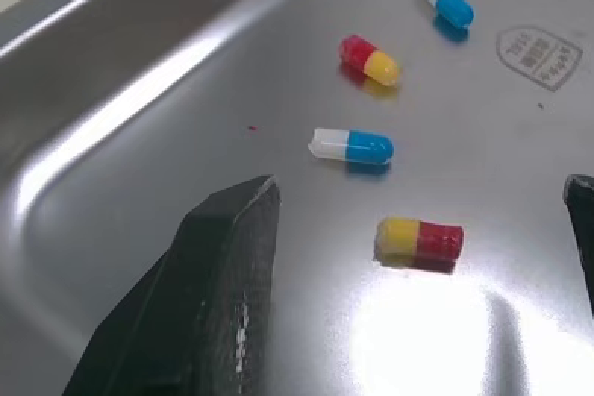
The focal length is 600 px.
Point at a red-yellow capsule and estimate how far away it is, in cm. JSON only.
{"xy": [420, 240], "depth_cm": 12.7}
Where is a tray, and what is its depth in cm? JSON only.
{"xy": [267, 3], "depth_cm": 17.3}
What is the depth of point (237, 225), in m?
0.080
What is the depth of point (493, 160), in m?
0.147
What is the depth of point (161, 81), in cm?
15.3
